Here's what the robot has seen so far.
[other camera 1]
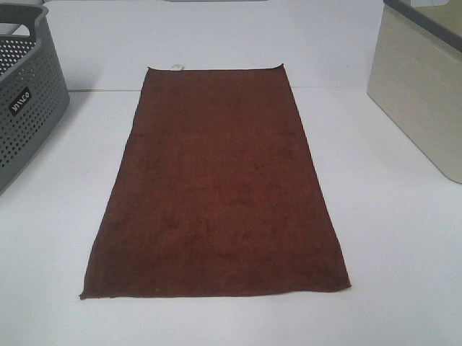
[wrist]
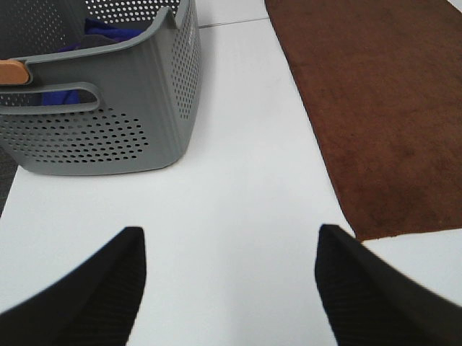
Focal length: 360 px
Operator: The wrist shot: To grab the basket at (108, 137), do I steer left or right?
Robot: left
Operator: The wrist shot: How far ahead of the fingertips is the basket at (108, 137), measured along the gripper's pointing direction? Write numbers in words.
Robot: twenty-nine centimetres
